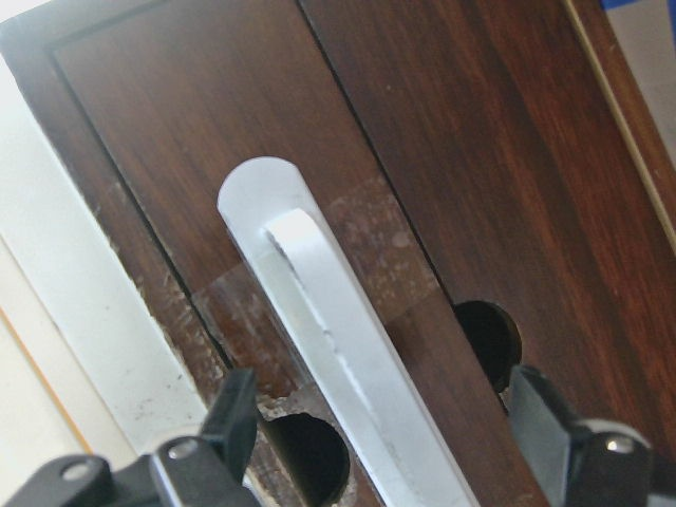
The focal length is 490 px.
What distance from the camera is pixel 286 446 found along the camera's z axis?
0.17 m

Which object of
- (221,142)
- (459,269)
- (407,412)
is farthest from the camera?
(459,269)

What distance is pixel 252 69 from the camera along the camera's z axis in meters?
0.17

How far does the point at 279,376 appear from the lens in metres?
0.17

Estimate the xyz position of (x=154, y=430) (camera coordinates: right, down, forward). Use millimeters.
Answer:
(-65, 61, 168)

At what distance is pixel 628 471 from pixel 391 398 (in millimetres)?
67

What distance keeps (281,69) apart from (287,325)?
87 mm

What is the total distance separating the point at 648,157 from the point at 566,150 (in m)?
0.04

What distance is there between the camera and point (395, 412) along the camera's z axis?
0.14 m

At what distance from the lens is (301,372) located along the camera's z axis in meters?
0.17

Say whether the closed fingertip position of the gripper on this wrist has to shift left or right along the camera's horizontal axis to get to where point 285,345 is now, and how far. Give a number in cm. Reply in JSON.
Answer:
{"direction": "left", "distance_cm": 3.2}

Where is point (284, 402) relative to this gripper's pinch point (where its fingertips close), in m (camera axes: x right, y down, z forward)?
(-0.033, 0.014, 0.011)

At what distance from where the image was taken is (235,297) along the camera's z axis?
0.17 metres

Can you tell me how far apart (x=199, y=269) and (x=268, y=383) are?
4.5cm

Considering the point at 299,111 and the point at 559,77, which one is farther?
the point at 559,77

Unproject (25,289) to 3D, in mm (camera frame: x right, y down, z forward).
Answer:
(-104, 12, 159)

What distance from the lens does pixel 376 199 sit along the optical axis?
177 millimetres

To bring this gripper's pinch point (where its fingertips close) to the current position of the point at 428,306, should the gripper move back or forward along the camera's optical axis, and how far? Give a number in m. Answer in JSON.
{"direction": "forward", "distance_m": 0.023}

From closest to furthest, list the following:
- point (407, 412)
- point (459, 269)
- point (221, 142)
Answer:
1. point (407, 412)
2. point (221, 142)
3. point (459, 269)

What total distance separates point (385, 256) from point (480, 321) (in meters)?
0.05

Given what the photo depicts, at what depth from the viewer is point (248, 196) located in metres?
0.16

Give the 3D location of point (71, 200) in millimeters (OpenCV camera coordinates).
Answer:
(-90, -17, 161)

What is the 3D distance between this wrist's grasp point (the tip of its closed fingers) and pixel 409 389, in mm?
16

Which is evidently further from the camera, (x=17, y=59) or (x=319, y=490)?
(x=319, y=490)

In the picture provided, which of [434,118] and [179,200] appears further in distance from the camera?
[434,118]

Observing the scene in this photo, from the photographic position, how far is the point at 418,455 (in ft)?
0.47

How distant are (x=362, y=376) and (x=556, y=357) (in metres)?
0.10
